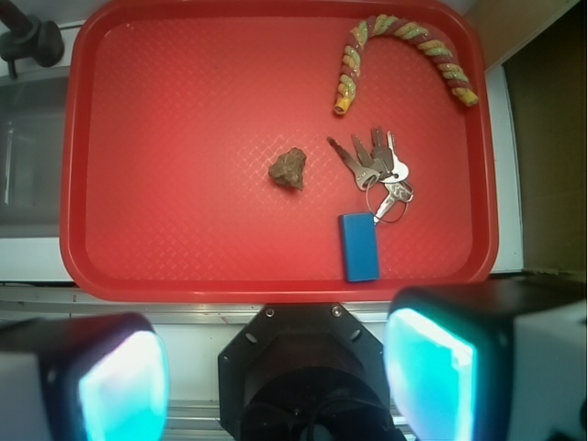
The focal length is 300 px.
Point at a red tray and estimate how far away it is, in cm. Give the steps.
Pixel: (184, 276)
Edge pixels: (64, 151), (491, 151)
Apparent size = 491 - 64 = 427 px
Actual size ≈ 41.2 cm
Depth = focal length · actual size / apparent size = 300 · 41.2 / 427 = 28.9 cm
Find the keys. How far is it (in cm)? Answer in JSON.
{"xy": [375, 165], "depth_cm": 28.2}
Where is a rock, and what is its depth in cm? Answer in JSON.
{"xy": [288, 168], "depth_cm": 25.9}
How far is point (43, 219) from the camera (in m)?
0.285
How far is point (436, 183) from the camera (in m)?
0.294
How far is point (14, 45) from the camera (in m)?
0.263
